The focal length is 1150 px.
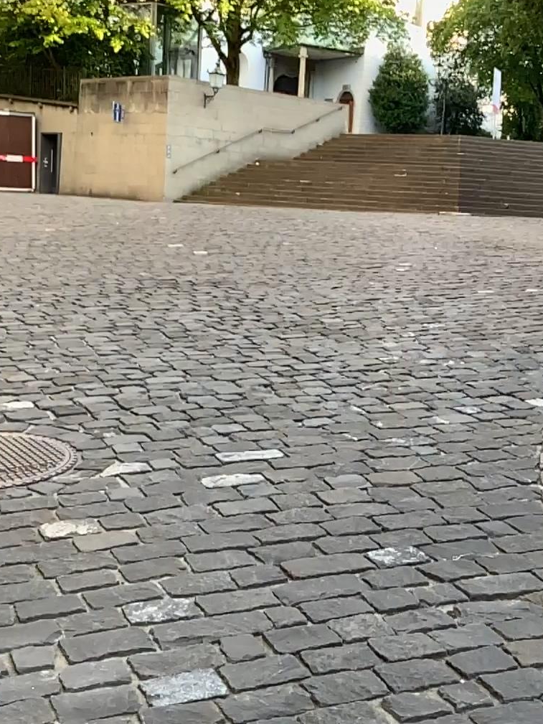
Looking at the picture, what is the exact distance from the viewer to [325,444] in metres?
4.79

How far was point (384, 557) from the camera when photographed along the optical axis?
3.62 m

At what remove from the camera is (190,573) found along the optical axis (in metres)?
3.43

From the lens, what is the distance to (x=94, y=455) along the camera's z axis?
14.8 ft

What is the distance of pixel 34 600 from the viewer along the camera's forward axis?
3.20 m

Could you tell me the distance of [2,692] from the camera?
2690 millimetres

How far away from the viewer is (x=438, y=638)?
3.07m

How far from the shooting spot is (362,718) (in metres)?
2.64
